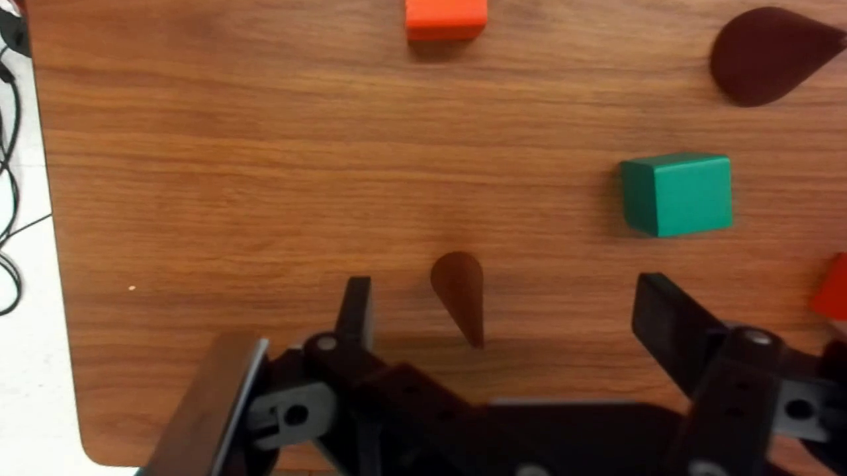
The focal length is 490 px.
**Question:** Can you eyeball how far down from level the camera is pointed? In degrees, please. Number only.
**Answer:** 78

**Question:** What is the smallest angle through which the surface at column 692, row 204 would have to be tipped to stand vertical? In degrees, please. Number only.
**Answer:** 89

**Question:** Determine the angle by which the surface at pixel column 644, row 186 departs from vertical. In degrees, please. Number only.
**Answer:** 2

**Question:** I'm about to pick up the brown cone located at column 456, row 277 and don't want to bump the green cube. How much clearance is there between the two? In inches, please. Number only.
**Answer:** 3

